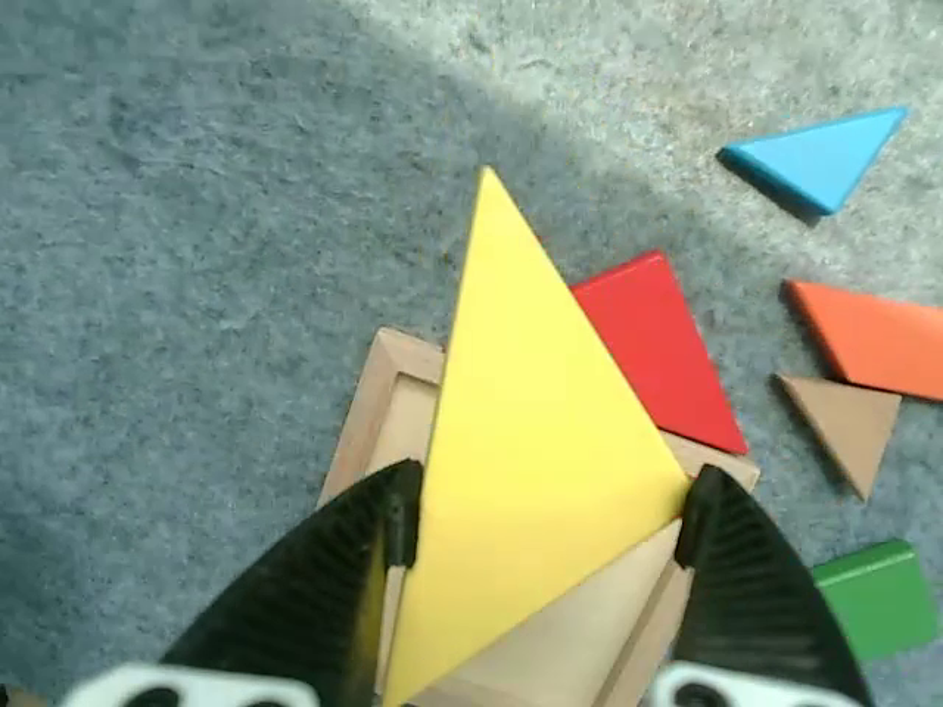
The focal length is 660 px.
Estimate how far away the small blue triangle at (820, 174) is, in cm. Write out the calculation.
Actual size ≈ 2.3 cm
Opposite edges: (810, 128), (829, 214)
Size in pixels = √((829 − 810)² + (214 − 128)²) = 88 px
Distance from the camera = focal length × actual size ÷ size in pixels = 660 × 2.3 ÷ 88 = 17.2 cm
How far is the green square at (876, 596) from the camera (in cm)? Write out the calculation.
Actual size ≈ 3.6 cm
Opposite edges: (859, 550), (897, 651)
Size in pixels = √((897 − 859)² + (651 − 550)²) = 108 px
Distance from the camera = focal length × actual size ÷ size in pixels = 660 × 3.6 ÷ 108 = 22.0 cm
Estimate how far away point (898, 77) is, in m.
0.181
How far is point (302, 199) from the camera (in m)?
0.193
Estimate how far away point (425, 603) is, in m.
0.124
